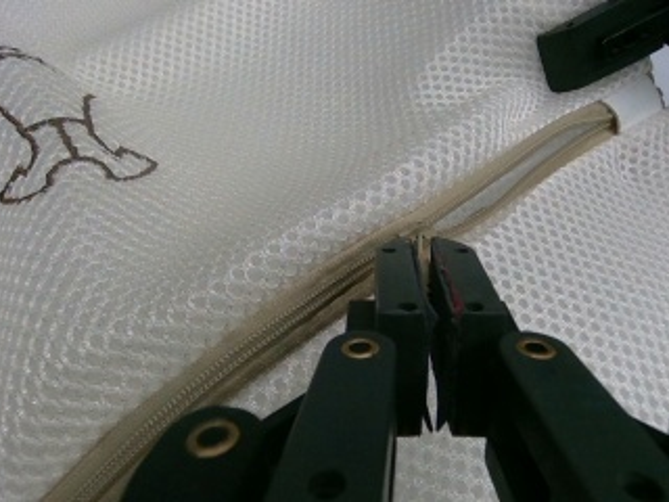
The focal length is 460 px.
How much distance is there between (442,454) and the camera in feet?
0.383

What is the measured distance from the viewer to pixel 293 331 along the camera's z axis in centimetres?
11.7

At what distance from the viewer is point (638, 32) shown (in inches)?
6.35

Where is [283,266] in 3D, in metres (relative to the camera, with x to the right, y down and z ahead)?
(-0.013, 0.004, 0.117)

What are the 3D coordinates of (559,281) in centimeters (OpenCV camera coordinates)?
(7.5, 1.0, 14.5)

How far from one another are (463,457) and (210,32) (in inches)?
8.44

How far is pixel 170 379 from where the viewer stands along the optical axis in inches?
4.39

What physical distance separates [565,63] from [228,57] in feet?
0.499

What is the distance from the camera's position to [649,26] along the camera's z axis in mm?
160

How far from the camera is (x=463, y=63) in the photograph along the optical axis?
185 millimetres

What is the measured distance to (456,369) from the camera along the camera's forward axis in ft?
0.245

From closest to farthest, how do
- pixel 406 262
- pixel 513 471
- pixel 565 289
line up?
pixel 513 471
pixel 406 262
pixel 565 289

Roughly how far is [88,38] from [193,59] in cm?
4.8

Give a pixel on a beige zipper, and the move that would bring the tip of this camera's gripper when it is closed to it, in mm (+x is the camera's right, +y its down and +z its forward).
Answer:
[279,314], offset (-34, 8, 1)

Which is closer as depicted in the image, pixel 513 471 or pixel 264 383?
pixel 513 471

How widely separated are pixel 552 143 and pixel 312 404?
0.505 feet

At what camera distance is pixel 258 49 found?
22.4 cm

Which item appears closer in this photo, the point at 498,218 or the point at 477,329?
the point at 477,329
